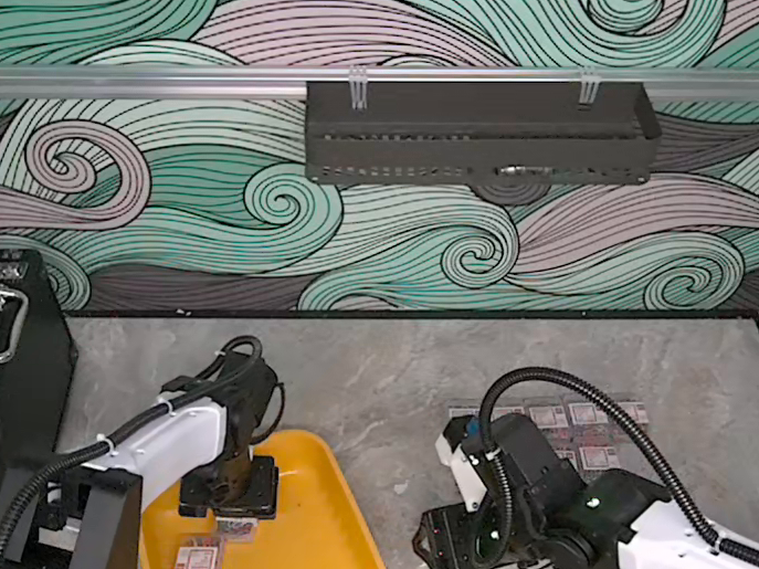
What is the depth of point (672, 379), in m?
1.161
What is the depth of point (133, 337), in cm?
121.1
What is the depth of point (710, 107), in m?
1.020
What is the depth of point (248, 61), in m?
0.972
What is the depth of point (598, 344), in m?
1.208
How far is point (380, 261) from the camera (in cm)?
120.8
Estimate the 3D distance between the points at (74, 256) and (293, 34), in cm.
47.7
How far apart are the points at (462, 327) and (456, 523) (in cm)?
53.3
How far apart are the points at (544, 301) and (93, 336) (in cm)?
69.5
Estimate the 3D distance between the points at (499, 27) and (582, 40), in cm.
10.1
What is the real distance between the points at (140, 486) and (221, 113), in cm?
63.2
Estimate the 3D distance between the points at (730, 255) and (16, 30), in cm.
102.4
